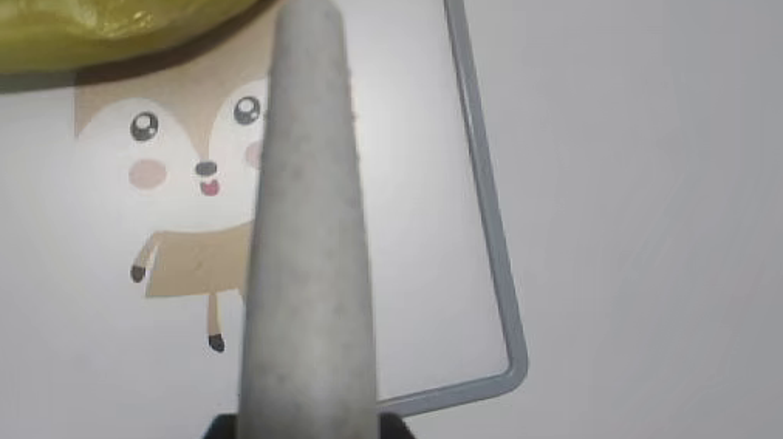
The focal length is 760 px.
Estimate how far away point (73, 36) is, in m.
0.254
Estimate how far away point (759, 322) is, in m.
0.313
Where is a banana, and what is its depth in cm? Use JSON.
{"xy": [51, 14], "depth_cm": 25.0}
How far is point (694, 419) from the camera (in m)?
0.311
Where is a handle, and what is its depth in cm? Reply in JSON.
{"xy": [305, 252], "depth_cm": 9.5}
